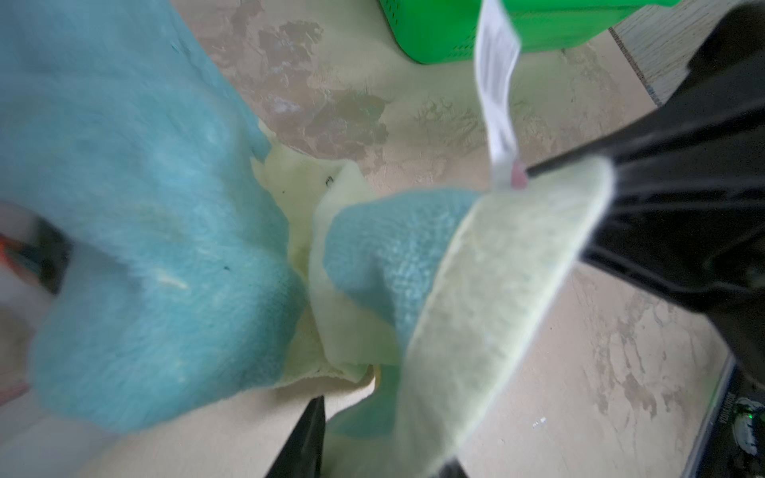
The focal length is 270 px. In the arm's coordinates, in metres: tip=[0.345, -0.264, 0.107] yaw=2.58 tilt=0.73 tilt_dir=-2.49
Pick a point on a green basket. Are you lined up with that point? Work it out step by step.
Green basket: pixel (431, 25)
Going straight down, the gripper lands at: (323, 339)
Gap right in the image ≈ 0.080 m
Gap up in the image ≈ 0.233 m
Image right, in the arm's axes = (cos(yaw), sin(yaw)) = (cos(2.58), sin(2.58)) = (-0.846, 0.533)
Image up, in the arm's axes = (-sin(yaw), cos(yaw)) = (-0.533, -0.846)
Move = gap right × image right + gap up × image up = 0.080 × (-0.846, 0.533) + 0.233 × (-0.533, -0.846) = (-0.192, -0.154) m
New position = tip + move = (0.345, -0.264) + (-0.192, -0.154) = (0.153, -0.418) m
Distance to move = √((-0.192)² + (-0.154)²) = 0.246 m
Lined up (within 0.02 m)? 0.246 ≥ 0.02, so no
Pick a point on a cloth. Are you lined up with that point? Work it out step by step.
Cloth: pixel (184, 198)
Going straight down, the gripper lands at: (323, 339)
Gap right in the image ≈ -0.058 m
Gap up in the image ≈ 0.055 m
Image right, in the arm's axes = (cos(yaw), sin(yaw)) = (cos(2.58), sin(2.58)) = (-0.846, 0.533)
Image up, in the arm's axes = (-sin(yaw), cos(yaw)) = (-0.533, -0.846)
Move = gap right × image right + gap up × image up = -0.058 × (-0.846, 0.533) + 0.055 × (-0.533, -0.846) = (0.020, -0.077) m
New position = tip + move = (0.345, -0.264) + (0.020, -0.077) = (0.365, -0.341) m
Distance to move = √(0.020² + (-0.077)²) = 0.080 m
Lined up (within 0.02 m)? 0.080 ≥ 0.02, so no
